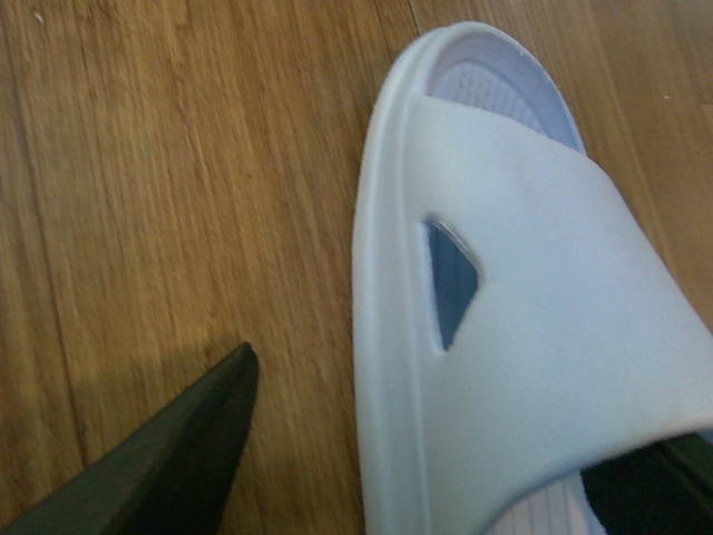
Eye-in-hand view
[request] how far away is the surface at [553, 419] from the camera in this shot
Options: 5 in | 3 in
[reply] 3 in
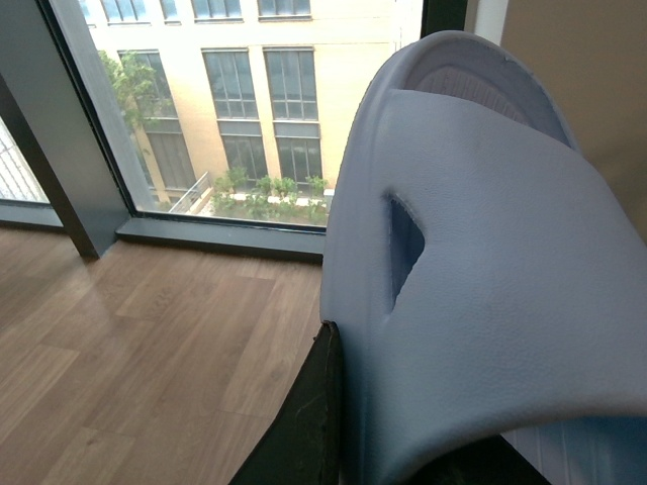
[request] how far away is the surface at [581, 238] from the camera in this shot
Options: 15 in | 3 in | 7 in
[reply] 3 in
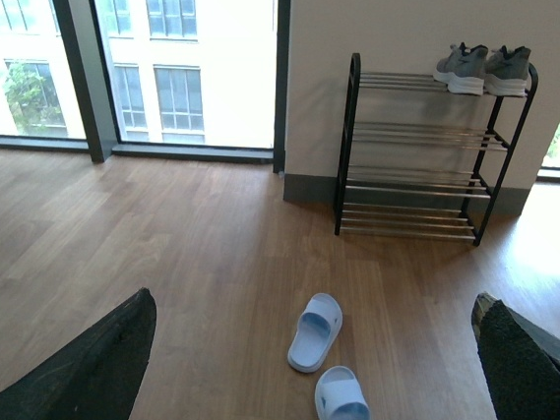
[request] how far away is the surface at [395, 258] from the camera in this shot
Options: 83 in | 43 in
[reply] 43 in
